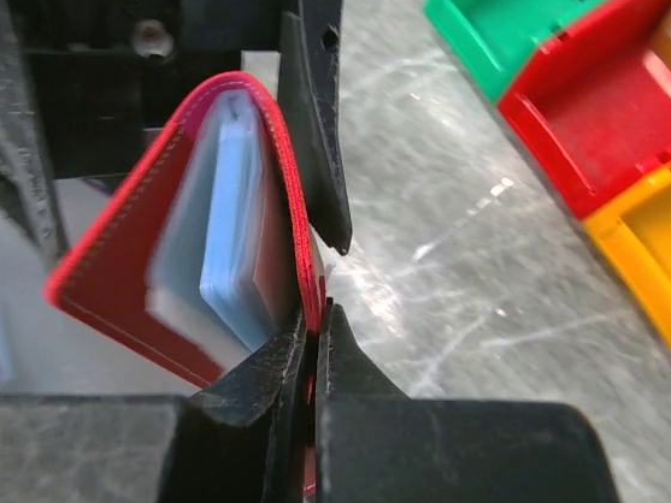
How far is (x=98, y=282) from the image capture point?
0.406ft

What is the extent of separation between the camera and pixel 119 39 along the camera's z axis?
181mm

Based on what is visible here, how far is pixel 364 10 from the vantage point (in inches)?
19.46

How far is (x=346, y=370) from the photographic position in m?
0.090

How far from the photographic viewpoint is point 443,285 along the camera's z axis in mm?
430

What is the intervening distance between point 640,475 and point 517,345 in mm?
128

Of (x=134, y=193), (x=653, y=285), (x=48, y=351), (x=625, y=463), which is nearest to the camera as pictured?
(x=134, y=193)

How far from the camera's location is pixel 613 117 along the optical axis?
389mm

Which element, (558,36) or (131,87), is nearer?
(131,87)

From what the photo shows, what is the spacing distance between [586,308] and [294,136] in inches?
12.15

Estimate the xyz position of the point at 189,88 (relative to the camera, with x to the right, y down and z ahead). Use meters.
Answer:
(-0.063, -0.070, 0.203)

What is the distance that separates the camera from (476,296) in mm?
418

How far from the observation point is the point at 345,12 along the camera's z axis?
503 millimetres

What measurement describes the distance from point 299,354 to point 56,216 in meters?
0.087

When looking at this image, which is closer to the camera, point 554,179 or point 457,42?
point 554,179

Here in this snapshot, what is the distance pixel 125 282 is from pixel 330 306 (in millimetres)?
58

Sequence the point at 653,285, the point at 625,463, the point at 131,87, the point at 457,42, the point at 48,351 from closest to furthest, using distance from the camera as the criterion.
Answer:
the point at 131,87
the point at 653,285
the point at 625,463
the point at 457,42
the point at 48,351

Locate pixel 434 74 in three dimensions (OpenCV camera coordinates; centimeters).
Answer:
(9.6, -17.2, 45.7)

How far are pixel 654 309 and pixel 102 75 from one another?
371 millimetres

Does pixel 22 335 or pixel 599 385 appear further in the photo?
pixel 22 335

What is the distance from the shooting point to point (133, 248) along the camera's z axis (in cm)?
13.0

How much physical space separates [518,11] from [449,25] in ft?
0.234

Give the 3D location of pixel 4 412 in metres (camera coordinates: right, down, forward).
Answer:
(-0.024, 0.011, 0.033)
